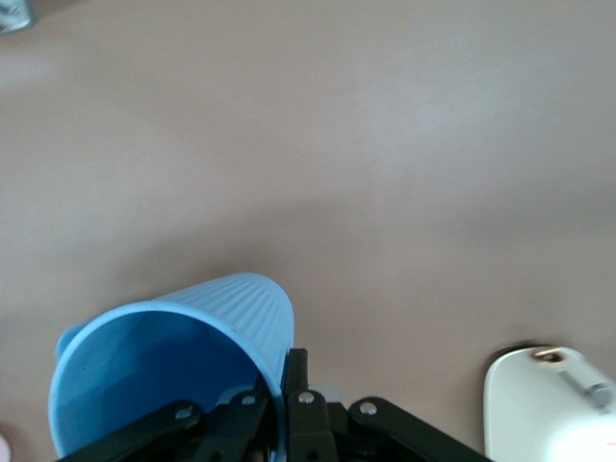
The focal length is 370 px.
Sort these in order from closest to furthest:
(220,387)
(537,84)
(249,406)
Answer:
(249,406) → (220,387) → (537,84)

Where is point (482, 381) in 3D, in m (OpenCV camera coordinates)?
(0.244, 0.211, 0.523)

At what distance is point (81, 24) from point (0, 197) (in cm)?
27.9

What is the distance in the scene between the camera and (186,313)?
0.428ft

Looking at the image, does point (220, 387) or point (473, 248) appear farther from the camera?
point (473, 248)

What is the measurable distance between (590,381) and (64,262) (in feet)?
2.34

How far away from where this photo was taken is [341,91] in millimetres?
472

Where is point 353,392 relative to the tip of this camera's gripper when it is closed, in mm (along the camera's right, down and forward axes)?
(74, 172, 375)

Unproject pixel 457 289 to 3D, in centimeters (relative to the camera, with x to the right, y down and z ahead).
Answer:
(20.0, 7.7, 50.4)

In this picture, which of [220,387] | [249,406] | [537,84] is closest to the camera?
[249,406]

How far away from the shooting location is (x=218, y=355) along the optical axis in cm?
22.2

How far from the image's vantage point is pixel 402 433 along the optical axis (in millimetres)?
97

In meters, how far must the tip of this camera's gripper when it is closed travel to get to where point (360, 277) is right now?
0.36

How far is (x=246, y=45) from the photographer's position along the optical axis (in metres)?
0.47

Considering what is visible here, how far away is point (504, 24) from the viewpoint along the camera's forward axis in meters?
0.45

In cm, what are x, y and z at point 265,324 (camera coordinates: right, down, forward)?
(-1.9, 3.9, 15.6)

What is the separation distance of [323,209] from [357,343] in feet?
0.65

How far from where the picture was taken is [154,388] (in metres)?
0.18

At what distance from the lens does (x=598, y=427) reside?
0.37 metres

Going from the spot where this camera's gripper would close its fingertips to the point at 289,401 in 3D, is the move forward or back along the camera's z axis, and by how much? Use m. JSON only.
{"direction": "back", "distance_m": 0.047}

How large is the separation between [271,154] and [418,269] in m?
0.25

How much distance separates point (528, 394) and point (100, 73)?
67.5 centimetres

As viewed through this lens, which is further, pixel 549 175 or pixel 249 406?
pixel 549 175

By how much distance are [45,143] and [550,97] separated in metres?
0.67

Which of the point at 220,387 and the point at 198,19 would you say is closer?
the point at 220,387

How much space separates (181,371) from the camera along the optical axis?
198 mm

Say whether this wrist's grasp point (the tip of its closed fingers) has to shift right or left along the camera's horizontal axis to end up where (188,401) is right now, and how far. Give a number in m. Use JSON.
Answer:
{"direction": "left", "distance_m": 0.027}
